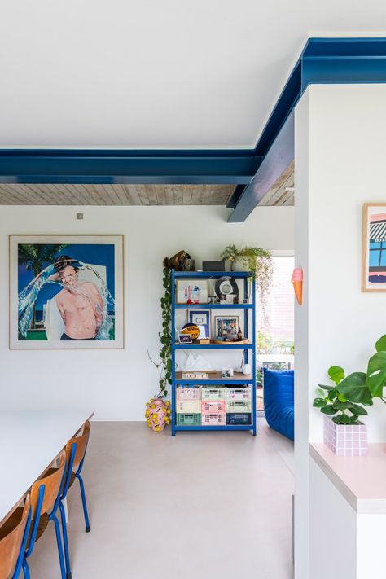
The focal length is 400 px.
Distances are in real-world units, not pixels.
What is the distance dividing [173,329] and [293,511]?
8.24ft

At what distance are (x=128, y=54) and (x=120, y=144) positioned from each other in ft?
3.65

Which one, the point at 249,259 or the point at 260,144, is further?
the point at 249,259

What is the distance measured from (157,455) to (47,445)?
1.80m

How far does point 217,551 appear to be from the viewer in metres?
2.32

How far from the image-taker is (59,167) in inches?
117

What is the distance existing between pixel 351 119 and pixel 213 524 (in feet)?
8.20

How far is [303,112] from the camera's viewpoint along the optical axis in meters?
1.79

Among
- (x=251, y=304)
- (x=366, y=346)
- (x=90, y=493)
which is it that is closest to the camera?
(x=366, y=346)

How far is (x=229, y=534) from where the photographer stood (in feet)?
8.16

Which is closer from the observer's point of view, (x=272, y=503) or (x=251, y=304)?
(x=272, y=503)

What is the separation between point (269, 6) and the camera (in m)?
1.47

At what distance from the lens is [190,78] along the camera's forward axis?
198 cm

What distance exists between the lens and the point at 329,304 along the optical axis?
5.63ft

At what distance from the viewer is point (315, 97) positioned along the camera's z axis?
1721mm

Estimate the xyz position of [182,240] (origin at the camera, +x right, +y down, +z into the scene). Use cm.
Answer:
(-12, -59, 479)

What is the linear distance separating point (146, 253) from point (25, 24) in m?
3.28

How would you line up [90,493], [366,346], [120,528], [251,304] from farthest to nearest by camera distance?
1. [251,304]
2. [90,493]
3. [120,528]
4. [366,346]

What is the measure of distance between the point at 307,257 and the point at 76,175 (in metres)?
1.97

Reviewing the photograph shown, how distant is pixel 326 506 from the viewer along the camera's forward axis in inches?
59.5

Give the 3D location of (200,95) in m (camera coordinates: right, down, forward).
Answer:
(0.04, -1.05, 2.15)

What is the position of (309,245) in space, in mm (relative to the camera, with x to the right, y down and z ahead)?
(502, -190, 1719)

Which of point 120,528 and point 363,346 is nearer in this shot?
point 363,346
